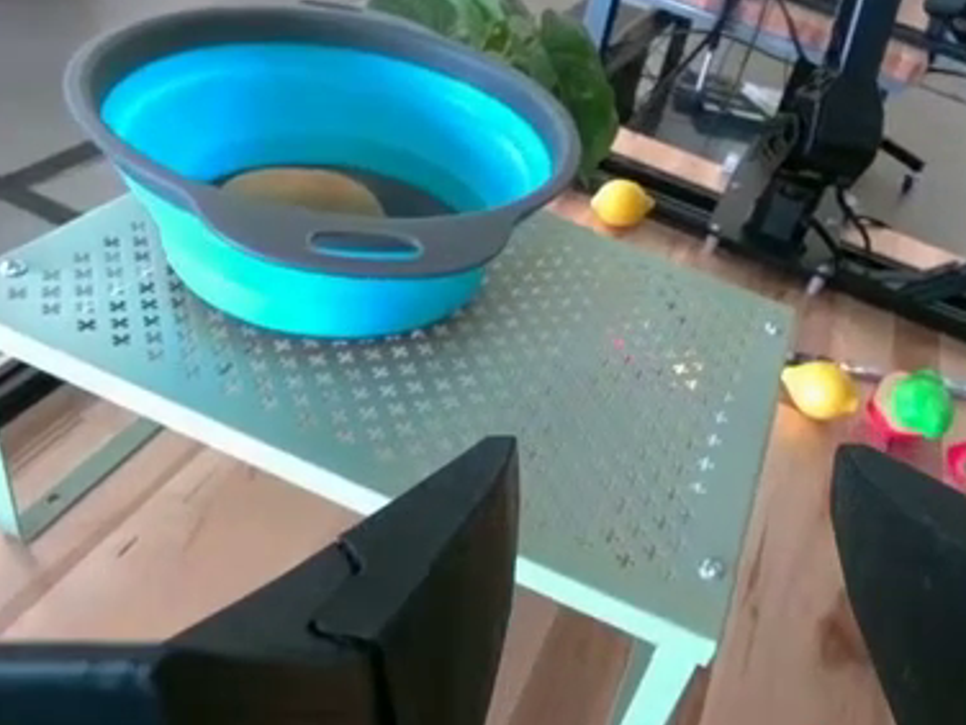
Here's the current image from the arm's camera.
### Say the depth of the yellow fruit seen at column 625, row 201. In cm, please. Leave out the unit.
76.4

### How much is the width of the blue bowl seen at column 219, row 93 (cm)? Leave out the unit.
16.4

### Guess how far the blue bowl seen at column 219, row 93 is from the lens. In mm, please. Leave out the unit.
386

